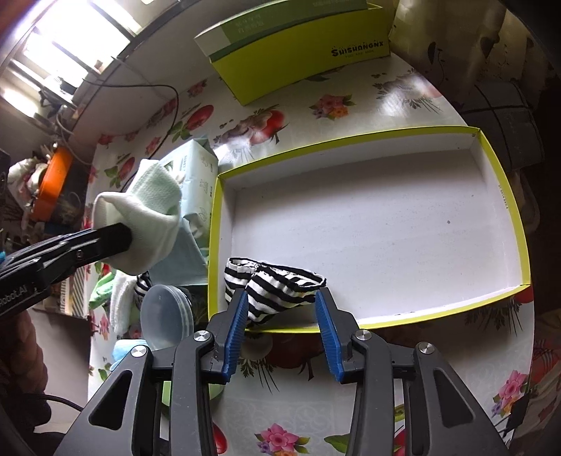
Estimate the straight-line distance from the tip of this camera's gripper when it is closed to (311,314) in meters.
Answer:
0.06

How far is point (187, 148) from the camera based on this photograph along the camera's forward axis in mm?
218

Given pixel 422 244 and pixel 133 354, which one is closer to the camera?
pixel 133 354

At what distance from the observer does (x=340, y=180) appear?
0.644ft

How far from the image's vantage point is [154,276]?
0.22 m

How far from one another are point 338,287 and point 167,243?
137 millimetres

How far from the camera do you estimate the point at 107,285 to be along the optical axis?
0.795ft

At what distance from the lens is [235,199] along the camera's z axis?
0.781ft

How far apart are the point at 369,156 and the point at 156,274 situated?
0.858ft

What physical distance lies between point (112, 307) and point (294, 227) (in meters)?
0.26

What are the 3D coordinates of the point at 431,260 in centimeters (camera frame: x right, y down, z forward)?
(12.4, 1.8, 14.6)

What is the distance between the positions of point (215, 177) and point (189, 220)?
0.08 metres

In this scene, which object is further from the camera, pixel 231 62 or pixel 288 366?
pixel 231 62

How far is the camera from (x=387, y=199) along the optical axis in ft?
0.57

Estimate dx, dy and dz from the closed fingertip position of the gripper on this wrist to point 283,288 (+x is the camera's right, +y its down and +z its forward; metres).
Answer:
(0.001, -0.001, 0.020)

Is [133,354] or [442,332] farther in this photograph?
[442,332]

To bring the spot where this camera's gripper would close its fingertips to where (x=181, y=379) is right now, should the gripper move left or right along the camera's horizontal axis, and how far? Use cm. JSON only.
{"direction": "left", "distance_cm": 3.3}

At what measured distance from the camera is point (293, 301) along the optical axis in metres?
0.15

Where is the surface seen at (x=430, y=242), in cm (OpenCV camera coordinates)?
(12.6, 0.3, 15.0)

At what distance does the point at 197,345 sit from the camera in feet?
0.23

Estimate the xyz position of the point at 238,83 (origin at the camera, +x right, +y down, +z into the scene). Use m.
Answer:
(-0.063, -0.232, 0.258)

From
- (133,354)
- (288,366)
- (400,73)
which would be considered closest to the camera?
(133,354)

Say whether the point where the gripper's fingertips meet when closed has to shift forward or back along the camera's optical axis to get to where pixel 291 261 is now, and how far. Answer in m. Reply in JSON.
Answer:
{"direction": "forward", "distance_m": 0.065}

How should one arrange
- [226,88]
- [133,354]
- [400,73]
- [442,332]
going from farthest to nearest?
[226,88]
[400,73]
[442,332]
[133,354]

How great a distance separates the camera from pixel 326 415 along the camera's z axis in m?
0.14

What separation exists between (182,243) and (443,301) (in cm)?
23.7

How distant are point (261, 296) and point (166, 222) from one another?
0.08 meters
